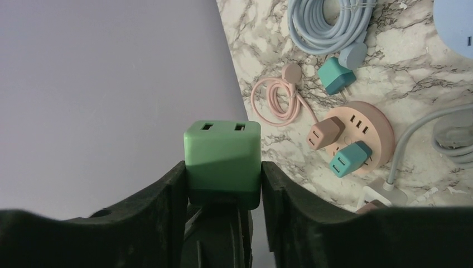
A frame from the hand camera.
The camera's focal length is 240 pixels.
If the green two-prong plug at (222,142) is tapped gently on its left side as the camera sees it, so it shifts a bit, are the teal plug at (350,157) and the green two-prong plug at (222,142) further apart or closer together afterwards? closer together
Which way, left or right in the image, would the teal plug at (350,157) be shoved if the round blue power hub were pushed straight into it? left
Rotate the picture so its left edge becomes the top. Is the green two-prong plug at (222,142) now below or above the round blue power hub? above
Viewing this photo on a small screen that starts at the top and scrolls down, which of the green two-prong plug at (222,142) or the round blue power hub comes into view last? the green two-prong plug
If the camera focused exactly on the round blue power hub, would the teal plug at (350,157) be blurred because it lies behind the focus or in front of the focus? behind the focus
